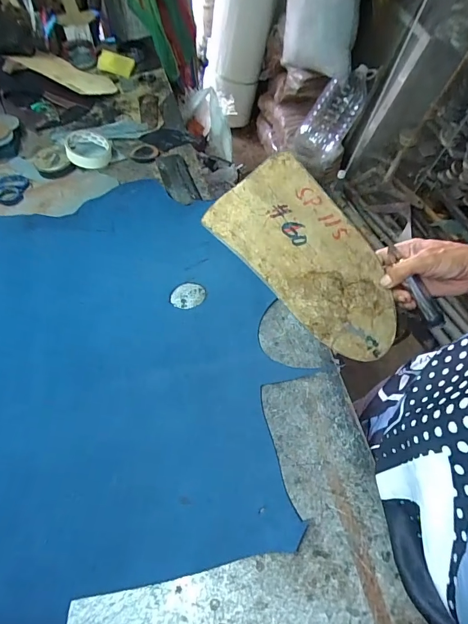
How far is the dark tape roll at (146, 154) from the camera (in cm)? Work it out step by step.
Opposite edges: (130, 153), (159, 153)
True size ≈ 6.1 cm
Size in pixels = 159 − 130 = 29 px
Focal length ≈ 370 px
Distance = focal length × true size / size in pixels = 370 × 6.1 / 29 = 77.8 cm
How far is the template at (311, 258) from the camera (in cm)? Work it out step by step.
Opposite edges: (234, 185), (392, 344)
True size ≈ 28.7 cm
Size in pixels = √((392 − 234)² + (344 − 185)²) = 224 px
Distance = focal length × true size / size in pixels = 370 × 28.7 / 224 = 47.4 cm
